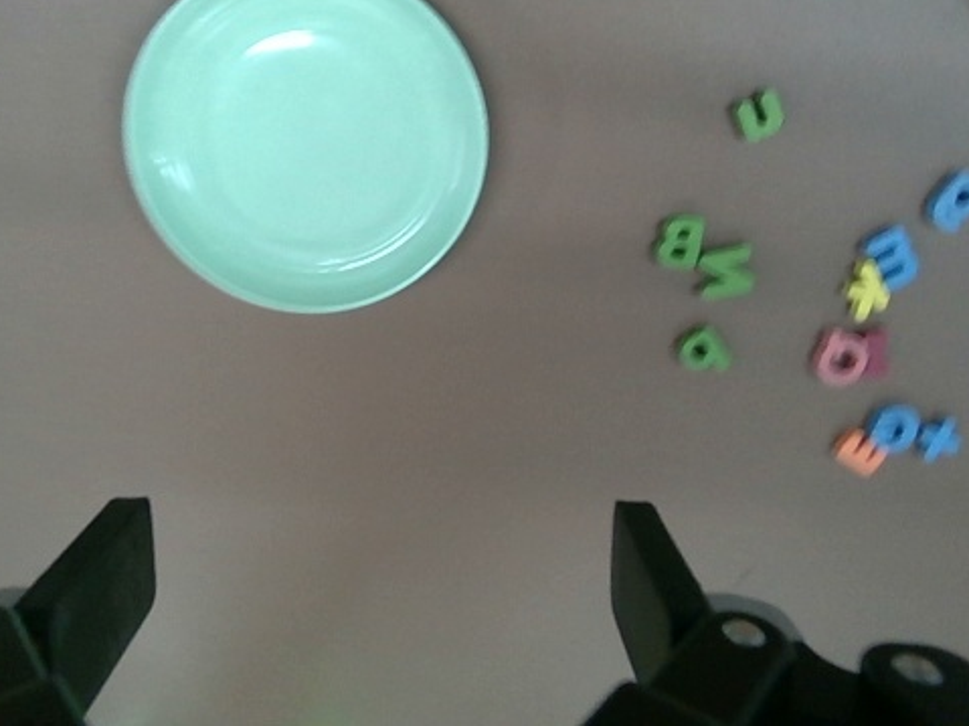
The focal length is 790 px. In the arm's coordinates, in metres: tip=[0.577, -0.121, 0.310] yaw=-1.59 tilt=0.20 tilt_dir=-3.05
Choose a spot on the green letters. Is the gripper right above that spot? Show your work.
Green letters: pixel (707, 263)
Going straight down, the gripper lands at: (401, 206)
Gap right in the picture: about 0.187 m
Gap up in the picture: about -0.040 m
Picture right, in the arm's axes = (cos(yaw), sin(yaw)) = (cos(-1.59), sin(-1.59)) = (-0.019, -1.000)
Picture up, in the arm's axes = (-sin(yaw), cos(yaw)) = (1.000, -0.019)
Move = gap right * picture right + gap up * picture up = 0.187 * (-0.019, -1.000) + (-0.040) * (1.000, -0.019) = (-0.044, -0.186) m
Goal = tip + move = (0.577, -0.121) + (-0.044, -0.186) = (0.533, -0.307) m
Length of the move = sqrt((-0.044)^2 + (-0.186)^2) = 0.191 m
Lined up (within 0.02 m)? 0.191 >= 0.02, so no
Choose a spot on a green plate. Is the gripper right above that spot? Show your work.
Green plate: pixel (306, 128)
Going straight down, the gripper lands at: (401, 206)
Gap right in the picture: about -0.054 m
Gap up in the picture: about 0.047 m
Picture right, in the arm's axes = (cos(yaw), sin(yaw)) = (cos(-1.59), sin(-1.59)) = (-0.019, -1.000)
Picture up, in the arm's axes = (-sin(yaw), cos(yaw)) = (1.000, -0.019)
Move = gap right * picture right + gap up * picture up = -0.054 * (-0.019, -1.000) + 0.047 * (1.000, -0.019) = (0.048, 0.053) m
Goal = tip + move = (0.577, -0.121) + (0.048, 0.053) = (0.625, -0.068) m
Length of the move = sqrt(0.048^2 + 0.053^2) = 0.072 m
Lined up (within 0.02 m)? 0.072 >= 0.02, so no
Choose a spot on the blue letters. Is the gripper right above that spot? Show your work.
Blue letters: pixel (897, 261)
Going straight down, the gripper lands at: (401, 206)
Gap right in the picture: about 0.309 m
Gap up in the picture: about -0.043 m
Picture right, in the arm's axes = (cos(yaw), sin(yaw)) = (cos(-1.59), sin(-1.59)) = (-0.019, -1.000)
Picture up, in the arm's axes = (-sin(yaw), cos(yaw)) = (1.000, -0.019)
Move = gap right * picture right + gap up * picture up = 0.309 * (-0.019, -1.000) + (-0.043) * (1.000, -0.019) = (-0.049, -0.308) m
Goal = tip + move = (0.577, -0.121) + (-0.049, -0.308) = (0.528, -0.429) m
Length of the move = sqrt((-0.049)^2 + (-0.308)^2) = 0.312 m
Lined up (within 0.02 m)? 0.312 >= 0.02, so no
